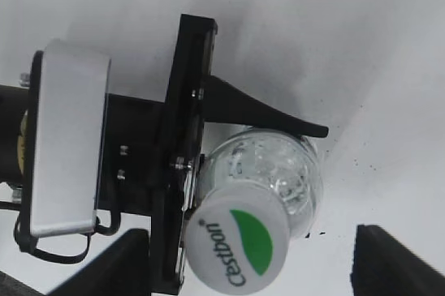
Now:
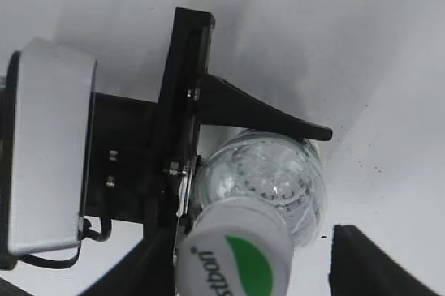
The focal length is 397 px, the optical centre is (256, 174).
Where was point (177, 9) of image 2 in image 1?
[182, 15]
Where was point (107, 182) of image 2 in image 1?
[118, 175]
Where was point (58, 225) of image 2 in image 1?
[75, 209]
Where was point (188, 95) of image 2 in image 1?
[193, 95]
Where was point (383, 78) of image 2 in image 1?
[377, 80]
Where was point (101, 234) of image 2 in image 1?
[111, 228]
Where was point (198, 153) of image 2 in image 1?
[201, 152]
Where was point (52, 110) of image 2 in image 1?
[71, 104]
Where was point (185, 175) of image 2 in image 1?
[190, 170]
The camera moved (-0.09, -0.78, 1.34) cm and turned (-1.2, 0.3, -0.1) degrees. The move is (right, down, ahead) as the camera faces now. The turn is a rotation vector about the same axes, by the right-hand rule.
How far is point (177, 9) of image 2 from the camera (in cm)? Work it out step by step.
In image 1: (182, 15)
Lens distortion: small
Without the rotation = (182, 15) rotated by (1.2, -0.3, 0.1) degrees = (179, 5)
Disparity in y = 5 - 9 = -4 px, too small to triangulate
Estimated depth ≈ 20.1 cm
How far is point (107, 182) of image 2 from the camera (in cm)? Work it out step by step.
In image 1: (118, 175)
Lens distortion: small
Without the rotation = (118, 175) rotated by (1.2, -0.3, 0.1) degrees = (116, 166)
Disparity in y = 166 - 182 = -16 px
Pixels from centre = 166 - 174 = -8 px
Depth = (focal length × move down - pixels from centre × move ahead) / disparity = (397 × (-0.78) - (-8) × 1.34) / (-16) = (-309.66 - (-10.72)) / (-16) = -298.94 / (-16) = 18.7 cm
